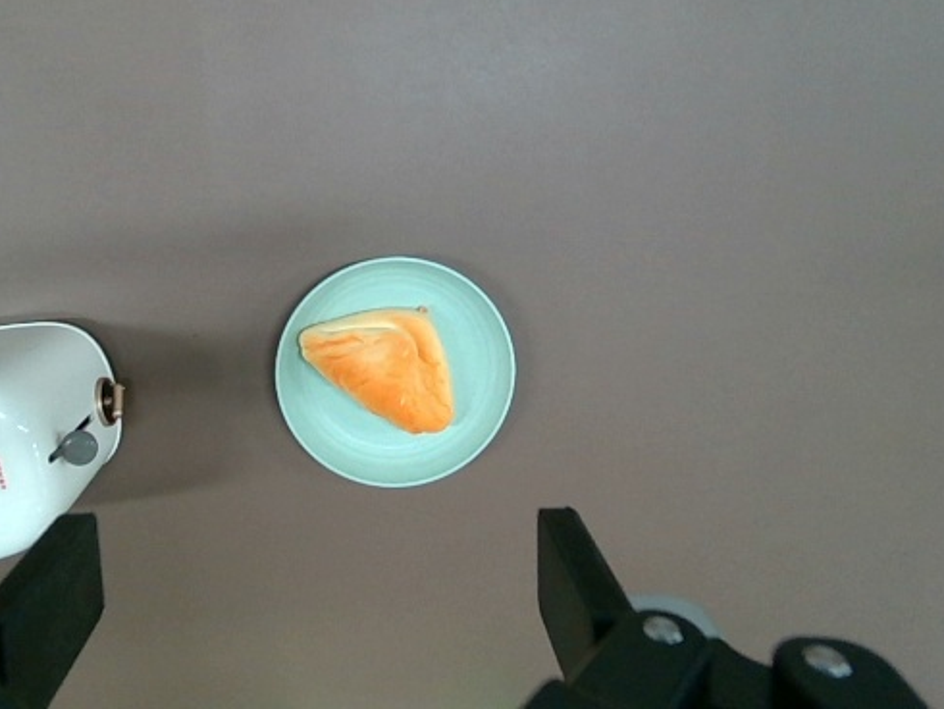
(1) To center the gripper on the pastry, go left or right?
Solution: Right.
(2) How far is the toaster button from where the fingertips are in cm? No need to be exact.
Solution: 40 cm.
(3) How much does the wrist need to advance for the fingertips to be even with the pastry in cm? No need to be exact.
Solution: 43 cm.
